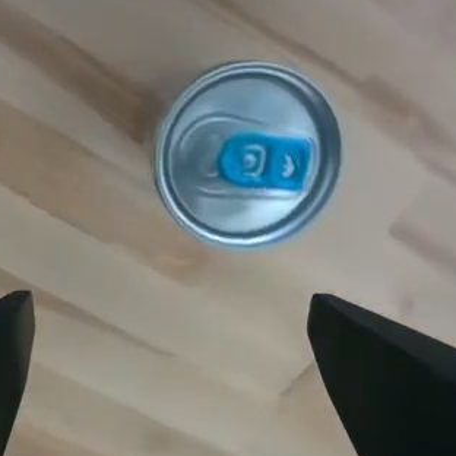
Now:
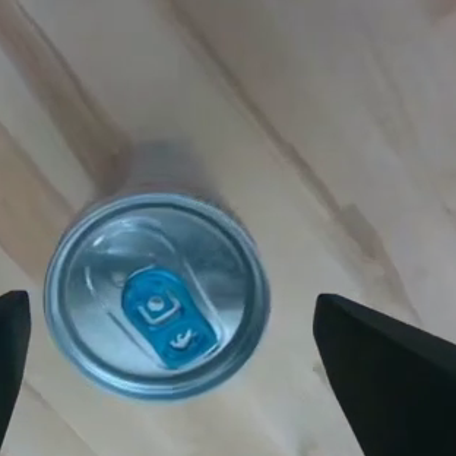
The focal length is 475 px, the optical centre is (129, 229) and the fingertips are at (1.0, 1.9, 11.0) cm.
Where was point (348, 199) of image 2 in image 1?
[366, 71]
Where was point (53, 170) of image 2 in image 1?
[99, 144]
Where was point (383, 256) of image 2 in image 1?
[414, 108]
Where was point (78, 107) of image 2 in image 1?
[99, 80]
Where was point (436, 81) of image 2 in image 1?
out of view
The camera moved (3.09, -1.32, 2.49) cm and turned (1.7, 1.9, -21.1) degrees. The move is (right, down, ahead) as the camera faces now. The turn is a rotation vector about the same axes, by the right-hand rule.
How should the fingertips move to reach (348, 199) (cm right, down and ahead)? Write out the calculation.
In image 1: (366, 71)
Lens distortion: small
Without the rotation = (366, 71) rotated by (-1.7, -1.9, 21.1) degrees = (383, 179)
Parallax in x = 383 - 348 = 35 px
Pixels from centre = 383 - 129 = 254 px
Depth = (focal length * move right - pixels from centre * move ahead) / parallax = (475 * 3.09 - 254 * 2.49) / 35 = (1467.75 - 632.46) / 35 = 835.29 / 35 = 23.9 cm
Right of the camera = (x - centre x) * depth / focal length = (348 - 129) * 23.9 / 475 = 11.0 cm
Down from the camera = (y - centre y) * depth / focal length = (199 - 229) * 23.9 / 475 = -1.5 cm
Offset = (right, down, depth) - fingertips = (11.0, -1.5, 23.9) - (1.0, 1.9, 11.0) = (10.0, -3.4, 12.9) cm
Would the fingertips close on that exact spot? no
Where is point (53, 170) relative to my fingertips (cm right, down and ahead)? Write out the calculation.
In image 1: (99, 144)
Lens distortion: small
Without the rotation = (99, 144) rotated by (-1.7, -1.9, 21.1) degrees = (114, 150)
Parallax in x = 114 - 53 = 61 px
Pixels from centre = 114 - 129 = -15 px
Depth = (focal length * move right - pixels from centre * move ahead) / parallax = (475 * 3.09 - (-15) * 2.49) / 61 = (1467.75 - (-37.35)) / 61 = 1505.1 / 61 = 24.7 cm
Right of the camera = (x - centre x) * depth / focal length = (53 - 129) * 24.7 / 475 = -4.0 cm
Down from the camera = (y - centre y) * depth / focal length = (170 - 229) * 24.7 / 475 = -3.1 cm
Offset = (right, down, depth) - fingertips = (-4.0, -3.1, 24.7) - (1.0, 1.9, 11.0) = (-5.0, -5.0, 13.7) cm
Would the fingertips close on that exact spot? no
